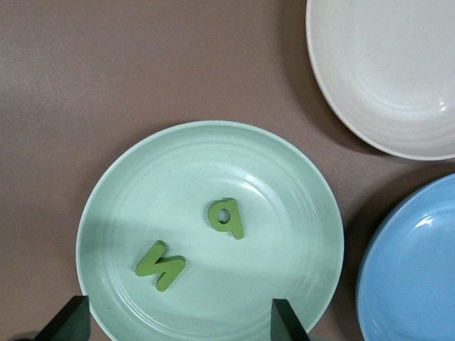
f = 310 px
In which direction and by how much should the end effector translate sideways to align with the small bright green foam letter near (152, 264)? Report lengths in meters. 0.027 m left
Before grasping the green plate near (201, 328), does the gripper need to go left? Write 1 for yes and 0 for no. 0
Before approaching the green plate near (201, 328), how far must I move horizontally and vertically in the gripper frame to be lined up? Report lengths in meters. 0.010 m right, 0.056 m down
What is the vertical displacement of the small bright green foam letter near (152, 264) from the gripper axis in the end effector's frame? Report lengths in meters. 0.003 m up
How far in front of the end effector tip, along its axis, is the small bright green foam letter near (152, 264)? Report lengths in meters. 0.076 m
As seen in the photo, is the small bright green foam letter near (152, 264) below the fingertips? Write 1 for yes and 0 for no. 0
